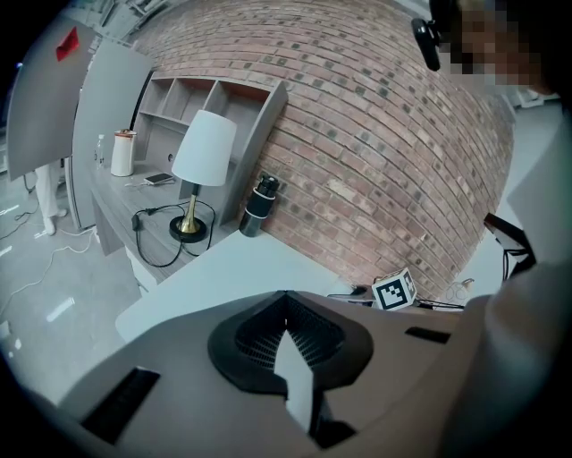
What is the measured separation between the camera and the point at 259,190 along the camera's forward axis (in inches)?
18.49

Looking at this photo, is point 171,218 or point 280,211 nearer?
point 171,218

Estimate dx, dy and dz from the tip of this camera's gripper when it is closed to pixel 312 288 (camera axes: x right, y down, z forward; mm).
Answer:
(98, 180, 365)

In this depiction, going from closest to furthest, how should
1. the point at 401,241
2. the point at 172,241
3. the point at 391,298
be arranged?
the point at 391,298 < the point at 172,241 < the point at 401,241

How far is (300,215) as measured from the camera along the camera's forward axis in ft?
1.927

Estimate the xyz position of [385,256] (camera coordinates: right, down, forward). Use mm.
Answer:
(488, 144, 554)

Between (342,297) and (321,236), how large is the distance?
33.7 centimetres

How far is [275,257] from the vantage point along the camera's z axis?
1.745 feet

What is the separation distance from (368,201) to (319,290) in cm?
40.9

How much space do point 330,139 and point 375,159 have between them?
19.8 centimetres

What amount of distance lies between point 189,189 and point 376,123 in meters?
0.870

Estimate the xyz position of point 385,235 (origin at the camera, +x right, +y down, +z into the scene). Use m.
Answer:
(0.457, 0.042, 0.526)

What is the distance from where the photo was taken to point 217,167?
31.4 centimetres

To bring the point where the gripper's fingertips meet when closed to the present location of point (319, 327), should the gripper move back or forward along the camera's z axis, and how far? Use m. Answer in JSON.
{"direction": "back", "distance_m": 0.041}

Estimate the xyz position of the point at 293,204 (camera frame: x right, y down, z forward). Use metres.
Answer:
(0.041, -0.096, 0.579)

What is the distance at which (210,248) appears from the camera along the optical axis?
401 mm

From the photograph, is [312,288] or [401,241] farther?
[401,241]

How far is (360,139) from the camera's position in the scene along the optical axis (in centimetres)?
43.3

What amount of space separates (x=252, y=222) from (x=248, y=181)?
20.8 cm

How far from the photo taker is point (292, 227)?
61.5cm

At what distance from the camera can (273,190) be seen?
0.478 m

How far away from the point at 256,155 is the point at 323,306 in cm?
56.4

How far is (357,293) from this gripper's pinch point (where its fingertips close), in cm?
27.9

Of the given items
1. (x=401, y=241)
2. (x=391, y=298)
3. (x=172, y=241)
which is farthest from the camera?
(x=401, y=241)

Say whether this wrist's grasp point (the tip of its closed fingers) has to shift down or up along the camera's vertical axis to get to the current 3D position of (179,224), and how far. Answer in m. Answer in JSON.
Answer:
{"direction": "up", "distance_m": 0.061}

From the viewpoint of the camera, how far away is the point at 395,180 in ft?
1.463

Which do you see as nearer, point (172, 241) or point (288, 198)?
point (172, 241)
